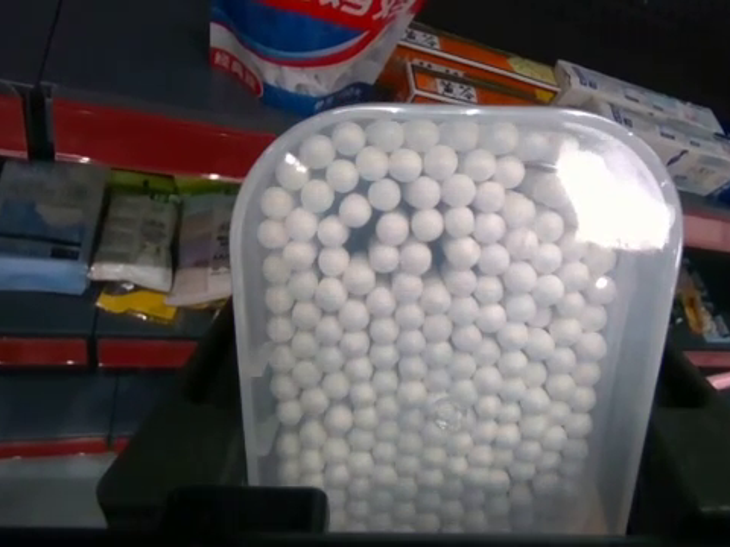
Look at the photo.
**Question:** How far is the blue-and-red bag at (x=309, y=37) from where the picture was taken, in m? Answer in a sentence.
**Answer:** The blue-and-red bag at (x=309, y=37) lies at roughly 0.339 metres from the camera.

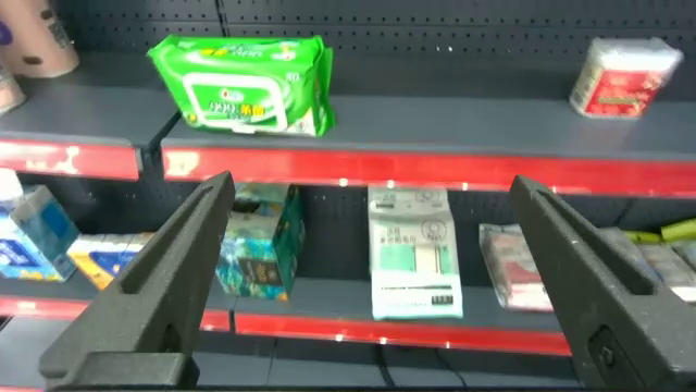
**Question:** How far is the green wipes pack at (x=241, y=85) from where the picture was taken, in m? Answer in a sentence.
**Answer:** The green wipes pack at (x=241, y=85) lies at roughly 0.422 metres from the camera.

